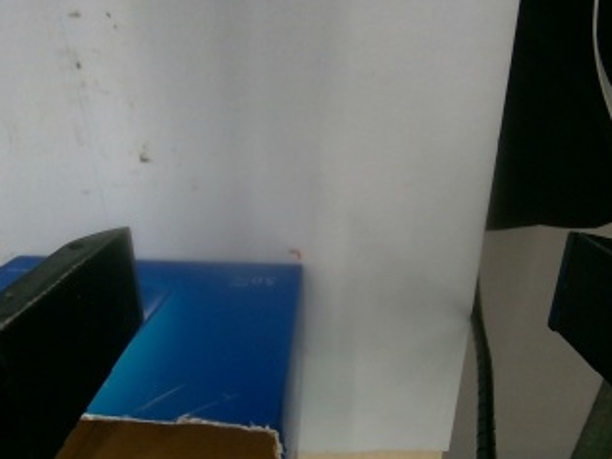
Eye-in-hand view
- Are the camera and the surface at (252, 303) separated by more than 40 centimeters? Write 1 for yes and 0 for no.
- 0
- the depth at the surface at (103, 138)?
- I'd say 30.9 centimeters.
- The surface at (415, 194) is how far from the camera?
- 31.2 centimeters.
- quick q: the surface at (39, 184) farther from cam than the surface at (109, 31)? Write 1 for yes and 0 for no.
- 1
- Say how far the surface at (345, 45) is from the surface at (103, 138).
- Best guess: 18.8 centimeters.
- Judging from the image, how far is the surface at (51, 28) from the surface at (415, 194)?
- My estimate is 28.0 centimeters.
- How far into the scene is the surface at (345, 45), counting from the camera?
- About 27.4 centimeters.
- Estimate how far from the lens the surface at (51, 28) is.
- Estimated at 28.0 centimeters.
